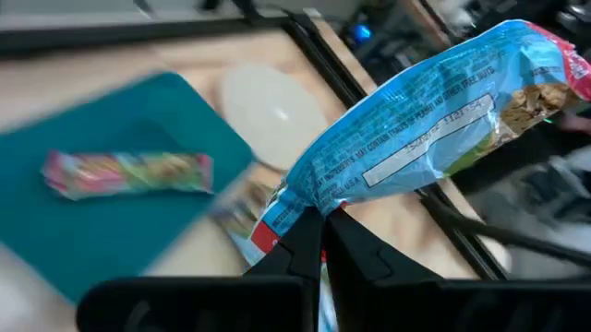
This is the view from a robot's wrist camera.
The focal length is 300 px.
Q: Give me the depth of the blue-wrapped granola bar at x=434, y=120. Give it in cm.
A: 9.9 cm or so.
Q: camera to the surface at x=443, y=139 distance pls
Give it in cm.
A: It's roughly 10.0 cm from the lens.
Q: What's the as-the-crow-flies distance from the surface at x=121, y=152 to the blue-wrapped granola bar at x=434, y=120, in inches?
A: Somewhere around 11.1 in.
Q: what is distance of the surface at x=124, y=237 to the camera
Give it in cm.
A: It's 25.3 cm away.
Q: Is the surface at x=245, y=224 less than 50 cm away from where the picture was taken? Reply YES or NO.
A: YES
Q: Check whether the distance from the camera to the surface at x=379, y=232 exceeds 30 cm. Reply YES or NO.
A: YES
